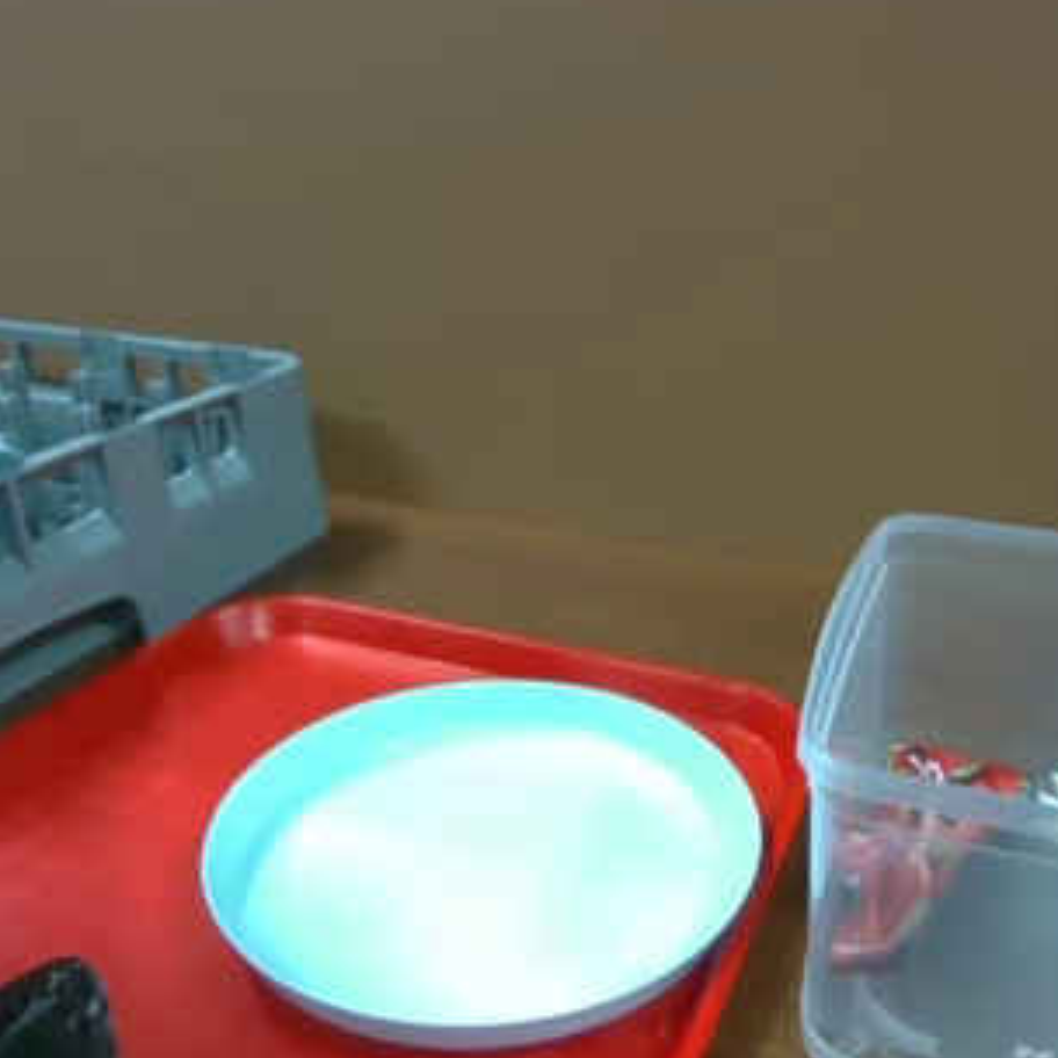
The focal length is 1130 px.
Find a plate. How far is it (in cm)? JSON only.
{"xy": [482, 850], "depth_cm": 39.6}
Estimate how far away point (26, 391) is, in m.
0.688
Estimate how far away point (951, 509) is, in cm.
60.1
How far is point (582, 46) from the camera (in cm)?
56.3
